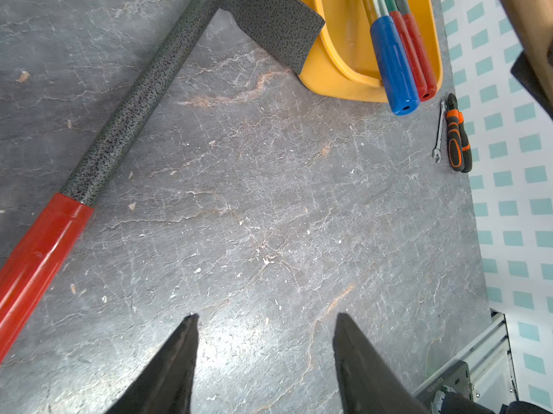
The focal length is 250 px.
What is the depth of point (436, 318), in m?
0.412
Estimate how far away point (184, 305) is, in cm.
21.5
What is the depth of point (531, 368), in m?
0.514
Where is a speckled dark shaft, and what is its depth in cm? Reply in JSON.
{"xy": [100, 161], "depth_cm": 17.4}
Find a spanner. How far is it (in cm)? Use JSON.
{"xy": [438, 147], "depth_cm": 48.2}
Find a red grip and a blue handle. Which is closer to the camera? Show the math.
Red grip: pixel (53, 233), depth: about 15.7 cm
Blue handle: pixel (396, 74), depth: about 26.0 cm
Comparison: 15.7 < 26.0
Closer: red grip
